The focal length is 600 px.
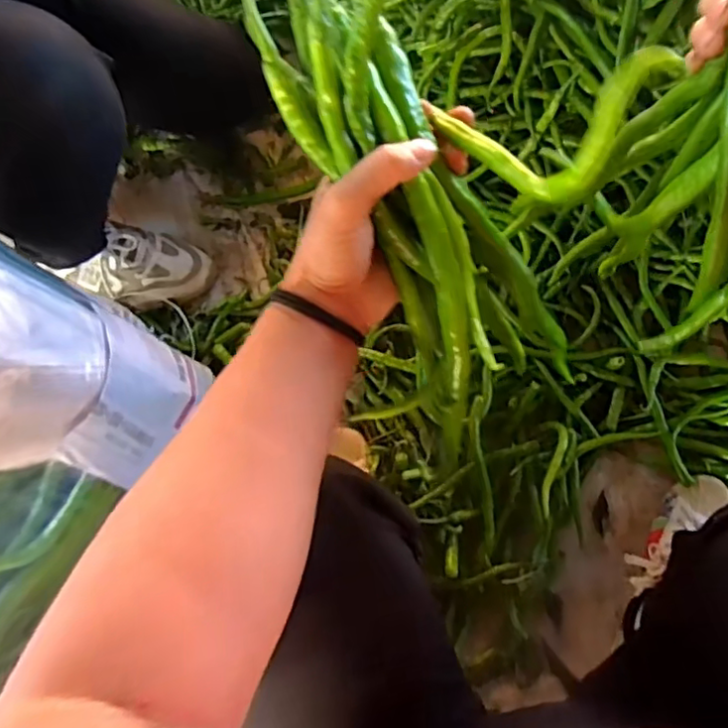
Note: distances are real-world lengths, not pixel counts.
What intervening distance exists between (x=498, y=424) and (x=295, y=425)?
0.511 metres

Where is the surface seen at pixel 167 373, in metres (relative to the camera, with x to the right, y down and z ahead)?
(-0.184, 0.005, 0.623)

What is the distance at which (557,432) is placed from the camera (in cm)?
72.7

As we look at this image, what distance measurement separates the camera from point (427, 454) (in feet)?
2.411

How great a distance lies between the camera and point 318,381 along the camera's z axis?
1.025 ft

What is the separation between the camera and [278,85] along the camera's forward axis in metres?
0.308

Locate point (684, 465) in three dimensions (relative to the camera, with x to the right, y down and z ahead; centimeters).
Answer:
(37.5, 11.8, 67.5)

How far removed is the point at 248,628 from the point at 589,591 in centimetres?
55.7

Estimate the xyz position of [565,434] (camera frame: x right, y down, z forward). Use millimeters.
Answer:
(240, 82, 700)

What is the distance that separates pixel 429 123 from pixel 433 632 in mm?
333

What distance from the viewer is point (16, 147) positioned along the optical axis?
0.492m

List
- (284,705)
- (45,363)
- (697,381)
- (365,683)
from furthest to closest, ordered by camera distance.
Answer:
(697,381) → (45,363) → (365,683) → (284,705)

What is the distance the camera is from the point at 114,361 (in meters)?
0.536

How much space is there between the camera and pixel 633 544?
721mm

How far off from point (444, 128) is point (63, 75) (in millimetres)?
332

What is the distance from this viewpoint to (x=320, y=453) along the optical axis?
0.314 meters

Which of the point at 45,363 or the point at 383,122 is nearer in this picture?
the point at 383,122

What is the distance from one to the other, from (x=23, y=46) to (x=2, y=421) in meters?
0.269

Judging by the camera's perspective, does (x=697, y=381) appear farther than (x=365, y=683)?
Yes

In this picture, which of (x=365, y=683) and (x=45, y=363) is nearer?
(x=365, y=683)

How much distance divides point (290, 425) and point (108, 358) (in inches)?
11.38

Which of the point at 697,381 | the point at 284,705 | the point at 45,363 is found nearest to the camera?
the point at 284,705

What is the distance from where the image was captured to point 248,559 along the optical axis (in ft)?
0.903
